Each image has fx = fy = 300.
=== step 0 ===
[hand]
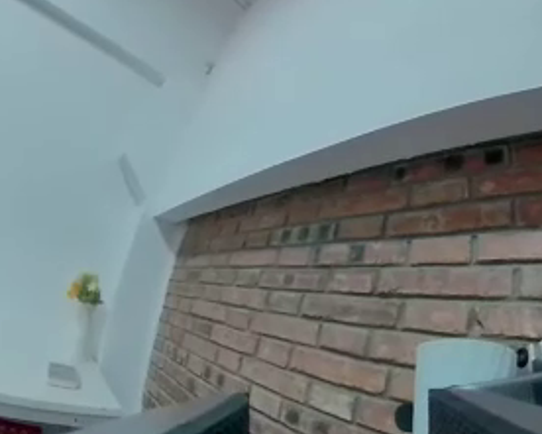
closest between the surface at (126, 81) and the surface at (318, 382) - The surface at (318, 382)
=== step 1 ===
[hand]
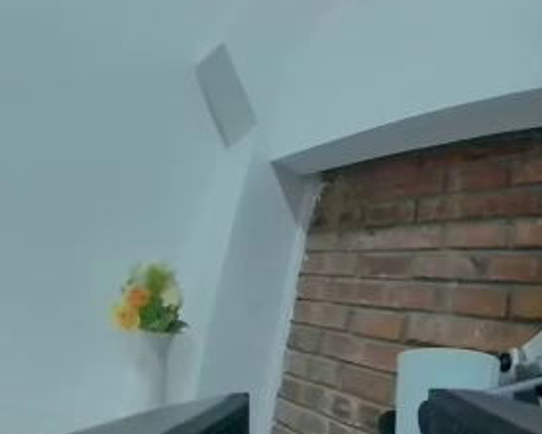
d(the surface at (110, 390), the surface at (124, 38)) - 0.771m
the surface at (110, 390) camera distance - 0.539m
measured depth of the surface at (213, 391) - 0.546m
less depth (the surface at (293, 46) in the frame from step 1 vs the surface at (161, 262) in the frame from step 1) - The surface at (161, 262) in the frame from step 1
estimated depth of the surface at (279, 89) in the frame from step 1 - 0.748m
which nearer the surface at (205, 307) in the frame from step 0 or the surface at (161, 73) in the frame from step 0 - The surface at (205, 307) in the frame from step 0
